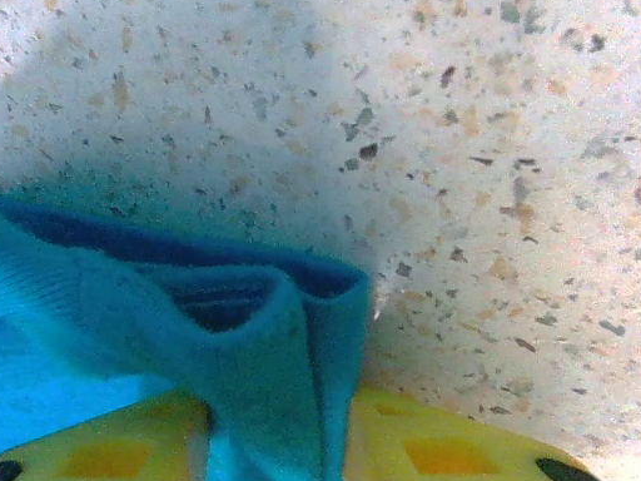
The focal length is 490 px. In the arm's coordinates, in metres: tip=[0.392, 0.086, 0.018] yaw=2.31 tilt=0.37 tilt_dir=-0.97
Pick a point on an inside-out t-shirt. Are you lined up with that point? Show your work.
Inside-out t-shirt: pixel (241, 342)
Where the gripper would land: (273, 410)
Offset right in the picture ~ 0.002 m
Offset up in the picture ~ 0.028 m
Picture right, in the arm's axes = (cos(yaw), sin(yaw)) = (cos(2.31), sin(2.31)) = (-0.674, 0.739)
Picture up, in the arm's axes = (-sin(yaw), cos(yaw)) = (-0.739, -0.674)
Move = offset right * picture right + offset up * picture up = 0.002 * (-0.674, 0.739) + 0.028 * (-0.739, -0.674) = (-0.022, -0.017) m
New position = tip + move = (0.392, 0.086) + (-0.022, -0.017) = (0.370, 0.069) m
Distance to move = sqrt((-0.022)**2 + (-0.017)**2) = 0.028 m
Lined up (within 0.02 m)? 0.028 >= 0.02, so no
